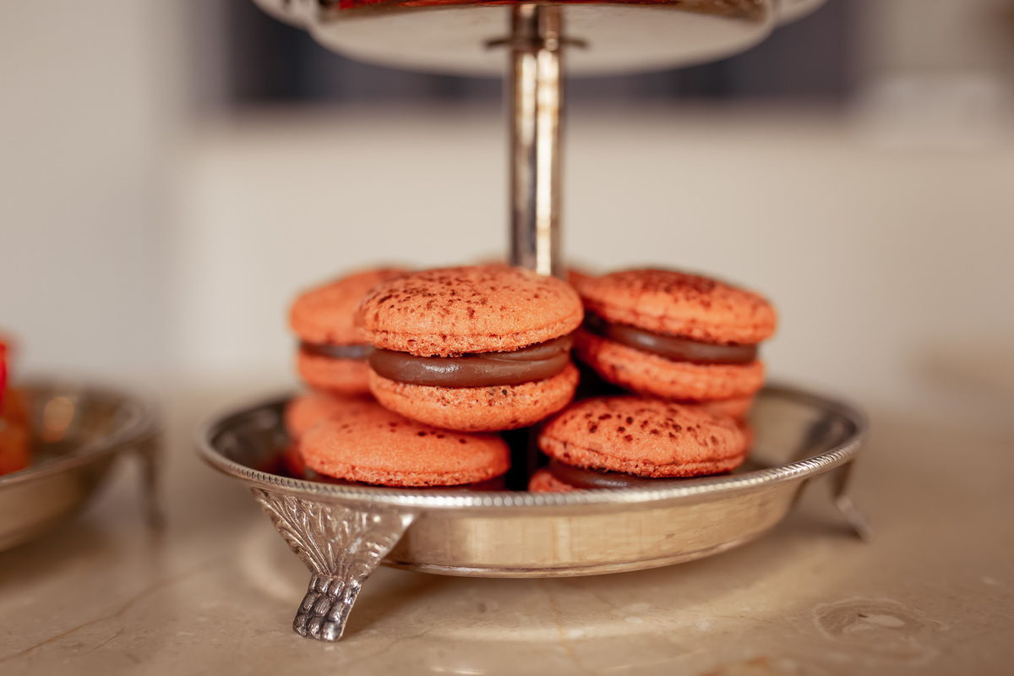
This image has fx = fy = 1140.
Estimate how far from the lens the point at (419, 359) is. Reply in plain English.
Its depth is about 24.6 centimeters.
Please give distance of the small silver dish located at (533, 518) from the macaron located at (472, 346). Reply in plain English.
Roughly 4.1 centimeters.
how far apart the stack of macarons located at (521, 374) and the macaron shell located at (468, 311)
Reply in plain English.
Estimated: 1.8 centimeters.
